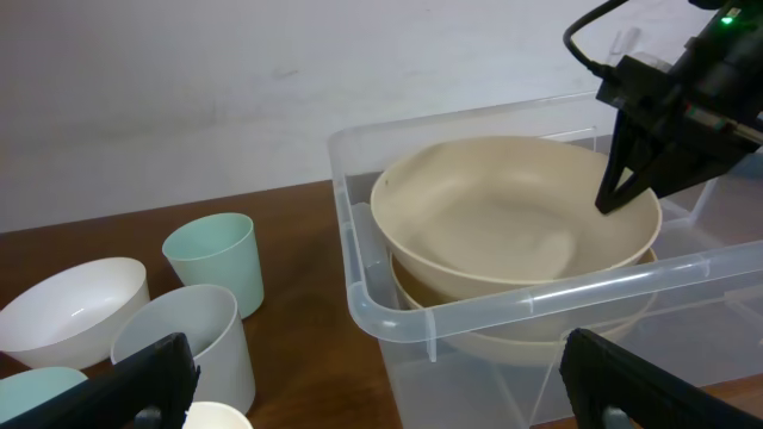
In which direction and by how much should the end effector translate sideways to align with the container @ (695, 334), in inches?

Right by 6.8 inches.

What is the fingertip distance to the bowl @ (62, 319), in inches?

16.6 inches.

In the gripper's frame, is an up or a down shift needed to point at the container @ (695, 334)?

Down.

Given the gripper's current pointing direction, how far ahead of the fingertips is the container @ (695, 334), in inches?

3.6 inches.

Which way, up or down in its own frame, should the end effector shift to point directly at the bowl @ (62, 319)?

Down.

